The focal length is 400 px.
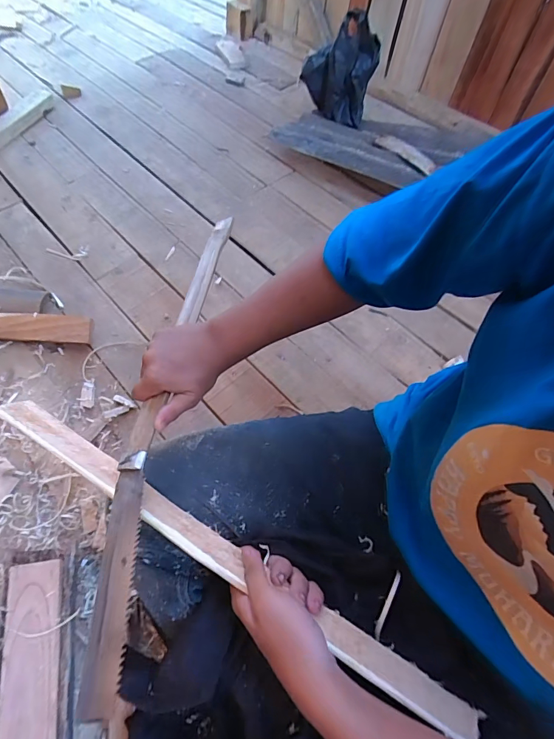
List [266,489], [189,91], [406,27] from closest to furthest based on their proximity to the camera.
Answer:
[266,489]
[406,27]
[189,91]

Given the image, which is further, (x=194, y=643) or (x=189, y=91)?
(x=189, y=91)

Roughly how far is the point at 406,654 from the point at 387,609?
0.036m

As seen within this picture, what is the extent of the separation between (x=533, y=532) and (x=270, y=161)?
101.8 centimetres

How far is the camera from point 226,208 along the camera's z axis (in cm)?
94.1

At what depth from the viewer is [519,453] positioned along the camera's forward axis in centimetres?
27.0

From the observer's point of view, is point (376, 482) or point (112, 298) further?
point (112, 298)

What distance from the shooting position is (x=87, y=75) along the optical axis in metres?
1.274

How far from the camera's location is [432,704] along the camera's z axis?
0.313 meters

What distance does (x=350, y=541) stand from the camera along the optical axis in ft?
1.327

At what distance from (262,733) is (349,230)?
1.471 feet

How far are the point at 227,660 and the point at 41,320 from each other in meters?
0.609

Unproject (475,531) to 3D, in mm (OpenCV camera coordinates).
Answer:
(148, 126, 322)

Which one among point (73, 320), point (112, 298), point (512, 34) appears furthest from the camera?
point (512, 34)

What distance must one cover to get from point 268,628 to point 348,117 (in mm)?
1204

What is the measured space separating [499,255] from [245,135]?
3.387ft

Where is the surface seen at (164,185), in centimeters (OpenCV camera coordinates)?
(-28.4, -44.5, 96.1)

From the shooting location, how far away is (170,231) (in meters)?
0.880

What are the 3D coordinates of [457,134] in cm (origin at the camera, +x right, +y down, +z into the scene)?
(45.1, -60.4, 113.8)

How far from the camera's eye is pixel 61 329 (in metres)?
0.671

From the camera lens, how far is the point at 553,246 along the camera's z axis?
0.249 metres

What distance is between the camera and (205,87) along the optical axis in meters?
1.268

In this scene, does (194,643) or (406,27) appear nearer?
(194,643)
